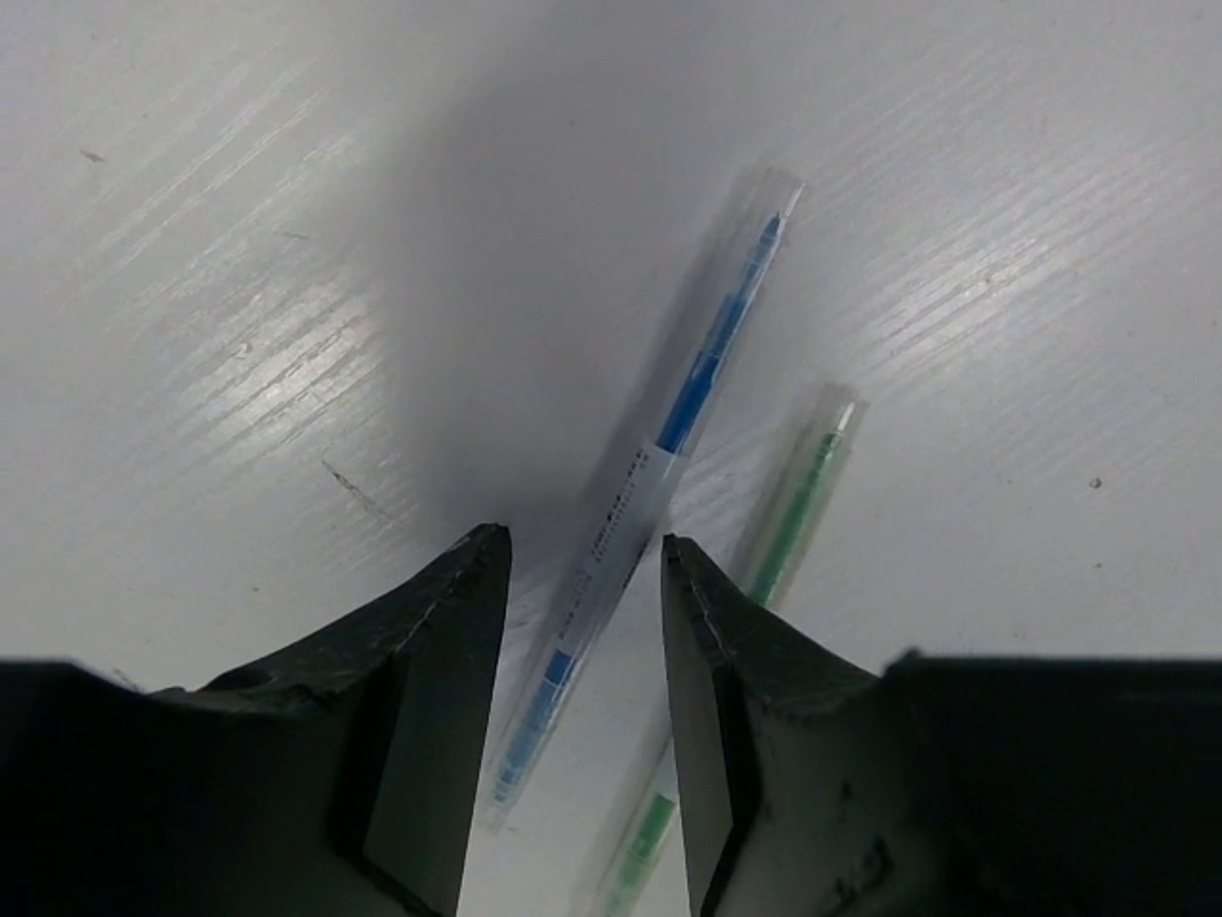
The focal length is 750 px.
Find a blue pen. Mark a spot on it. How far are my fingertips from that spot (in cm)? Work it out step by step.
Where the fingertips would meet: pixel (580, 549), depth ≈ 14.9 cm
Blue pen: pixel (592, 593), depth ≈ 15.9 cm
Ahead = object depth - fingertip depth = 15.9 - 14.9 = 1.0 cm
Right of the fingertips ≈ 0.2 cm
Down from the fingertips ≈ 1.0 cm
Straight-line distance = √(ahead² + right² + down²) = √(1.0² + 0.2² + 1.0²) = 1.4 cm
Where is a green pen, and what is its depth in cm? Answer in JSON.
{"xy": [774, 545], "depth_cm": 16.2}
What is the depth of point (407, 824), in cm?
8.3
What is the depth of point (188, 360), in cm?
13.1
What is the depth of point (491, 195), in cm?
12.8
